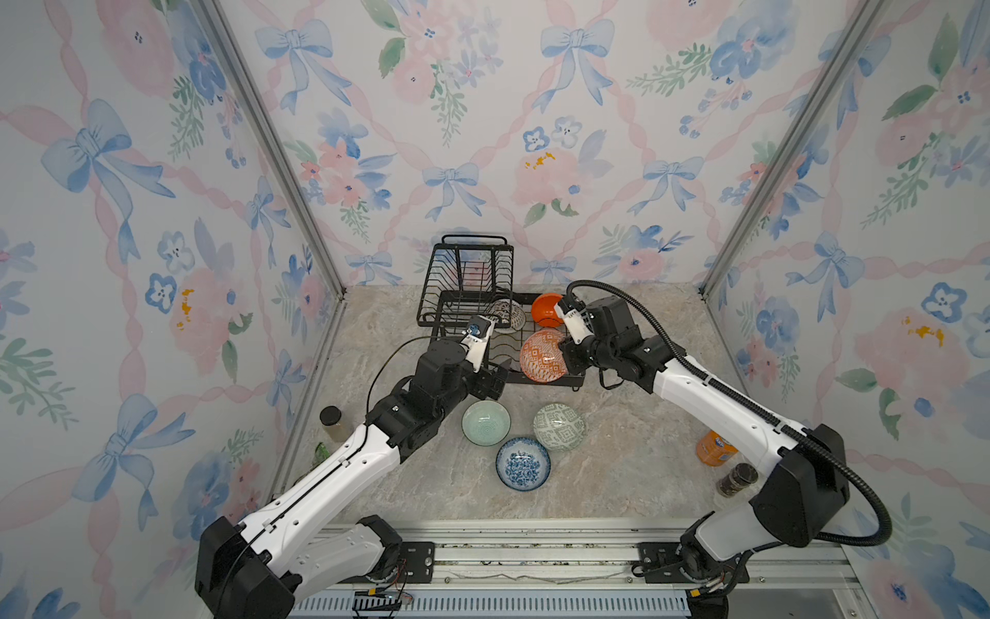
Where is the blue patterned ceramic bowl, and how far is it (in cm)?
(523, 463), 87.1 cm
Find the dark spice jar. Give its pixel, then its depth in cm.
(734, 482), 78.6 cm
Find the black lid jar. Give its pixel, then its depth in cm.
(331, 416), 84.6 cm
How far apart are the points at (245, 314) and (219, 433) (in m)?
0.262
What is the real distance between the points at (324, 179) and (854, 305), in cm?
121.3
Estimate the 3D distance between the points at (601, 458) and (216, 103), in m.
1.079
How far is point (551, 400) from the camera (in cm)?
98.7
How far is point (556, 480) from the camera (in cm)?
86.0
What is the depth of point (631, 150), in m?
0.934
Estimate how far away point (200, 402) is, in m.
0.679
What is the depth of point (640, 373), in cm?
58.4
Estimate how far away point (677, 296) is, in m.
1.227
